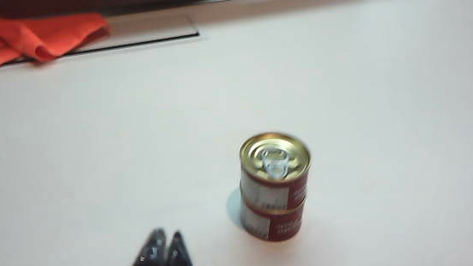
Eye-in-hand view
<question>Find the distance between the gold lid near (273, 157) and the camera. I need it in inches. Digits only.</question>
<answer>12.0</answer>
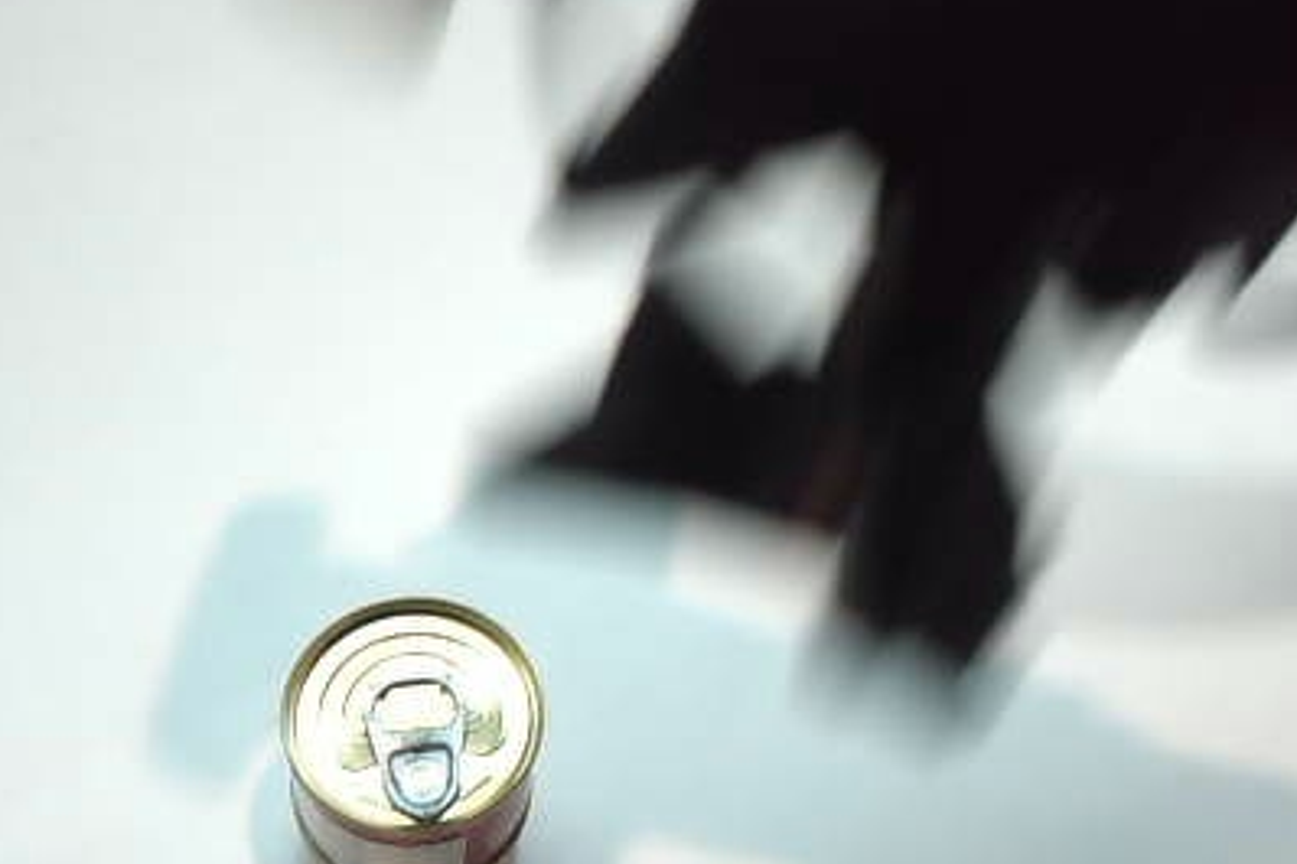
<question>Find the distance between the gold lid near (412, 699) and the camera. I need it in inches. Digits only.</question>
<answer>12.5</answer>
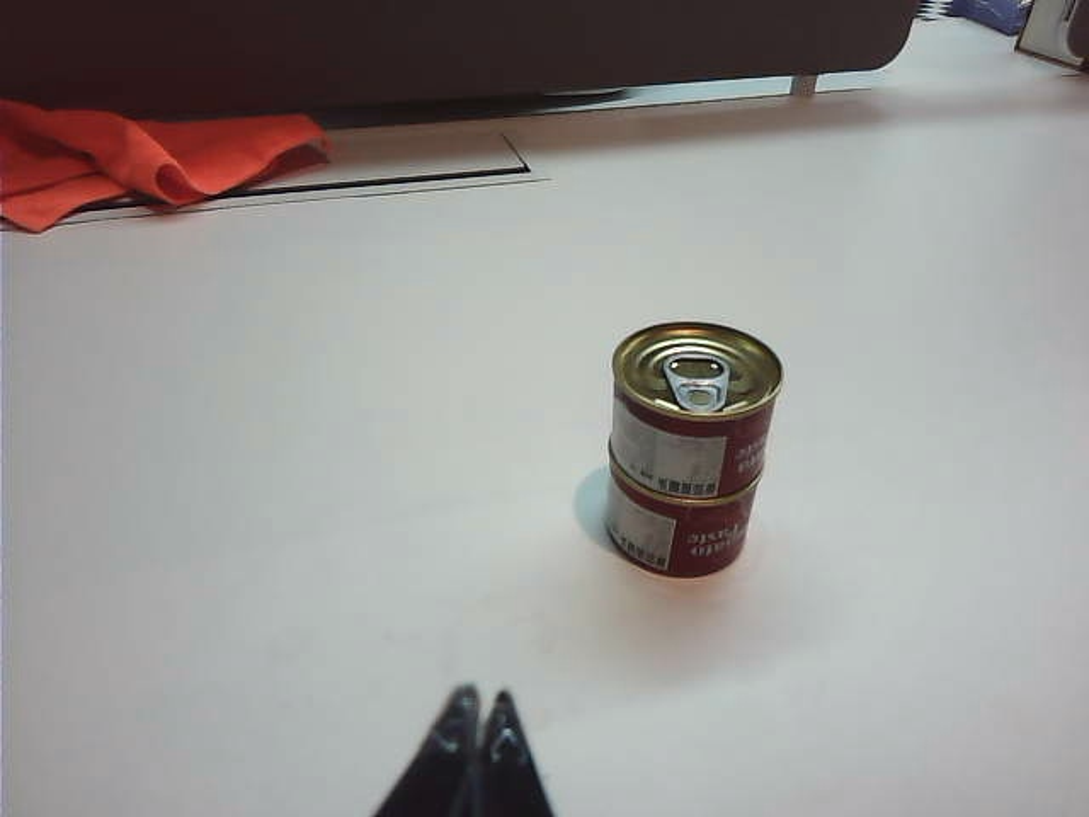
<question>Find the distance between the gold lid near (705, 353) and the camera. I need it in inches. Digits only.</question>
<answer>9.7</answer>
